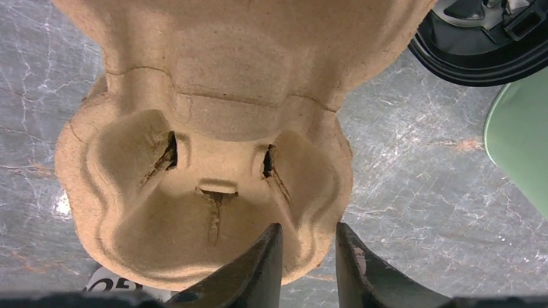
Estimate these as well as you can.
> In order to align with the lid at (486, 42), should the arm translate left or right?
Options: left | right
right
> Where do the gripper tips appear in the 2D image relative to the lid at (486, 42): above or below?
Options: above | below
below
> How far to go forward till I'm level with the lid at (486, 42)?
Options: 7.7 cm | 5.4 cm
7.7 cm
